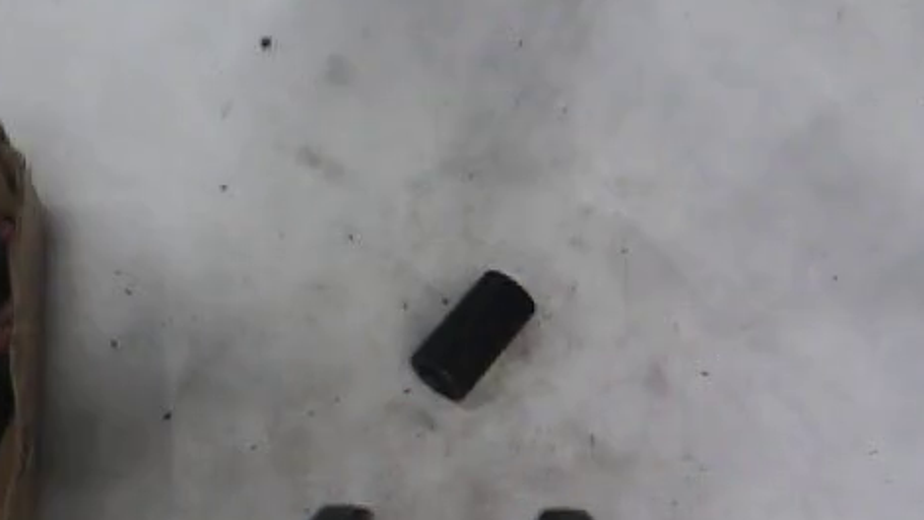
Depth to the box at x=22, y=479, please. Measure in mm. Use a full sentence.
The box at x=22, y=479 is at a depth of 209 millimetres.
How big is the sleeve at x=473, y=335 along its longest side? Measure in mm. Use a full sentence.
Along its longest axis, the sleeve at x=473, y=335 measures 33 millimetres.
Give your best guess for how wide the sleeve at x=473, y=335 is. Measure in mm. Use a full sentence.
Edge to edge, the sleeve at x=473, y=335 spans 16 millimetres.
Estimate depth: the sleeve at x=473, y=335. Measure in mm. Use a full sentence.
Looking through the camera, the sleeve at x=473, y=335 is about 229 millimetres away.
